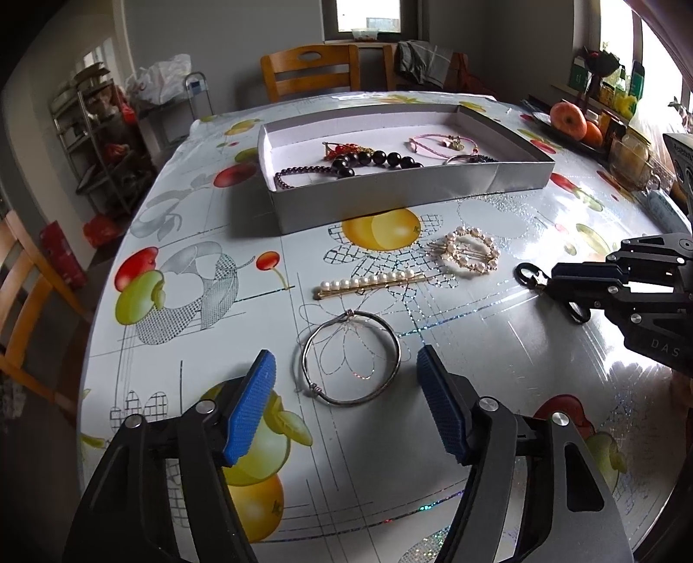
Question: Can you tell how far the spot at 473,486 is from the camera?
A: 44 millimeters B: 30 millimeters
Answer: A

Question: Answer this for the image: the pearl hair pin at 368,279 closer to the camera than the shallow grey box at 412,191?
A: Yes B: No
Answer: A

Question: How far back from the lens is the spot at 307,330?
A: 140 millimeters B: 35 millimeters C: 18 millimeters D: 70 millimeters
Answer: A

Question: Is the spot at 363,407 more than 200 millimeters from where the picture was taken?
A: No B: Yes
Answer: A

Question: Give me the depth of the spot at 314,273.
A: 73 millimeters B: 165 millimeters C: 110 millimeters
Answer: B

